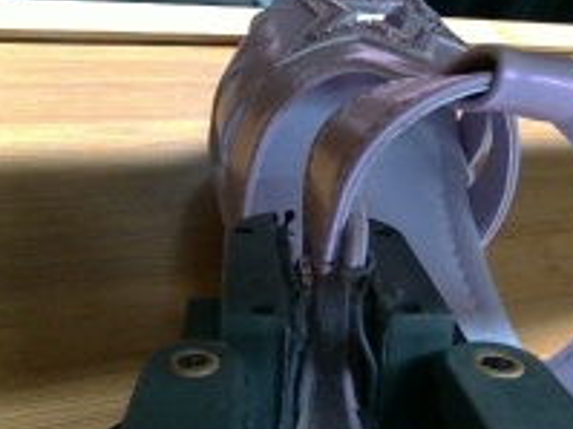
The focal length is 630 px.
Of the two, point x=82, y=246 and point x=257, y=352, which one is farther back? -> Given point x=82, y=246 and point x=257, y=352, the farther one from the lens is point x=82, y=246.
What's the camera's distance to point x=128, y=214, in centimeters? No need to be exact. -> Point x=128, y=214 lies at roughly 17 cm from the camera.
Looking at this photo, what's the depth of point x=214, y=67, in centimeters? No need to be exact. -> From where the picture was taken, point x=214, y=67 is about 22 cm away.
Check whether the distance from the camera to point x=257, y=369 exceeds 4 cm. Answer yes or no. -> yes
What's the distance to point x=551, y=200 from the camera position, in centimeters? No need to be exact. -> Point x=551, y=200 is at a depth of 22 cm.
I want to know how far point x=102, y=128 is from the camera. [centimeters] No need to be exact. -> The camera sees point x=102, y=128 at a depth of 19 cm.
